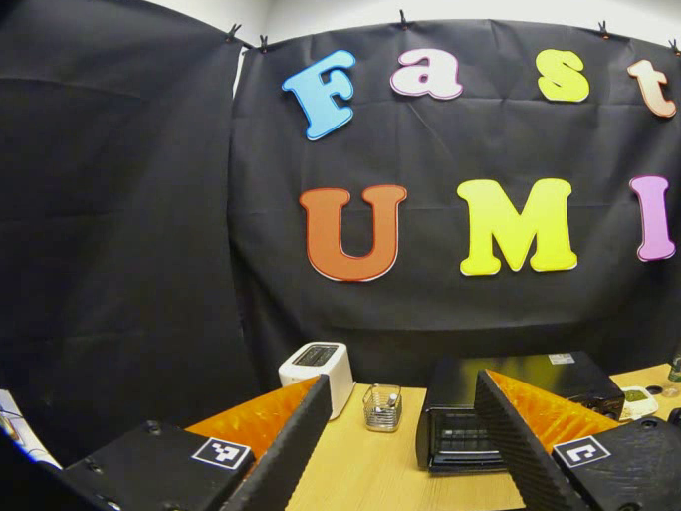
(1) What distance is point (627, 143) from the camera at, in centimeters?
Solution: Approx. 60.8cm
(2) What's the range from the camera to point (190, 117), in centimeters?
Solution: Approx. 77.5cm
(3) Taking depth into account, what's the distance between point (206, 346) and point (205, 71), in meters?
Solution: Approx. 0.928m
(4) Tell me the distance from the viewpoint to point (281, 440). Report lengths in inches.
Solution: Approx. 3.5in
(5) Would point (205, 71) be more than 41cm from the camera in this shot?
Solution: Yes
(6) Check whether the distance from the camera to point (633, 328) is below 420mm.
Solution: No
